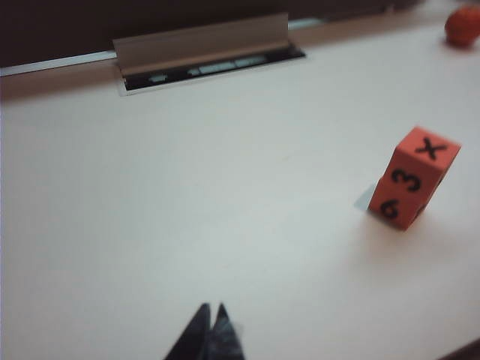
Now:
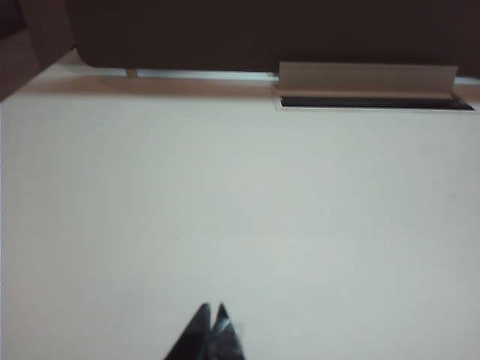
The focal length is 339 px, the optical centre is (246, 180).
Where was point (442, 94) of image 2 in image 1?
[279, 43]
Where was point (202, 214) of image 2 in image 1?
[56, 245]
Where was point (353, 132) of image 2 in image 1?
[201, 106]
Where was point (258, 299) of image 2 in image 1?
[123, 317]
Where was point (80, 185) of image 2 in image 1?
out of view
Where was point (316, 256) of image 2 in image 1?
[174, 254]
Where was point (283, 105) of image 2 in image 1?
[128, 88]
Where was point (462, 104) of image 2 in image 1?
[297, 50]
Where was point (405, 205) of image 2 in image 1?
[248, 176]
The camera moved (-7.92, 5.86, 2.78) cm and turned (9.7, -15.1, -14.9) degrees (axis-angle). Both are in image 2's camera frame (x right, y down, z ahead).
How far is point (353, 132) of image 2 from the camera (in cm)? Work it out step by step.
Same point in image 1: (201, 106)
Lens distortion: small
Corrected for the turn = (201, 106) rotated by (-9.7, 15.1, 14.9) degrees = (303, 167)
Shift in x = 303 - 353 = -50 px
Pixels from centre = 303 - 246 = 57 px
Depth = (focal length * move right - pixels from centre * move ahead) / shift = (339 * (-7.92) - 57 * 2.78) / (-50) = (-2684.88 - 158.46) / (-50) = -2843.34 / (-50) = 56.9 cm
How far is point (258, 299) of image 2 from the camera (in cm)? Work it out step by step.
Same point in image 1: (123, 317)
Lens distortion: small
Corrected for the turn = (123, 317) rotated by (-9.7, 15.1, 14.9) degrees = (173, 349)
Shift in x = 173 - 258 = -85 px
Pixels from centre = 173 - 246 = -73 px
Depth = (focal length * move right - pixels from centre * move ahead) / shift = (339 * (-7.92) - (-73) * 2.78) / (-85) = (-2684.88 - (-202.94)) / (-85) = -2481.94 / (-85) = 29.2 cm
